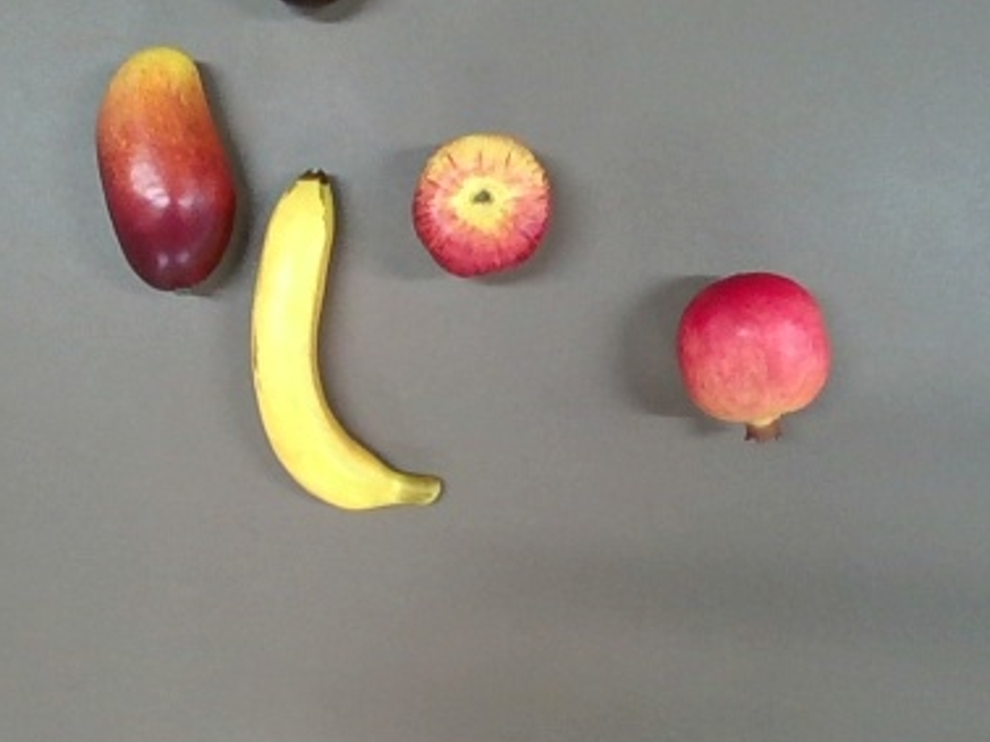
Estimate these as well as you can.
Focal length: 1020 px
Give me the range from the camera to the apple @ column 485, row 195. -> 492 millimeters
The banana @ column 312, row 444 is how far from the camera? -> 552 millimeters
Can the hand, opened 200 millimeters, get around the red pomegranate @ column 752, row 350? -> yes
What's the apple @ column 485, row 195's width? -> 67 millimeters
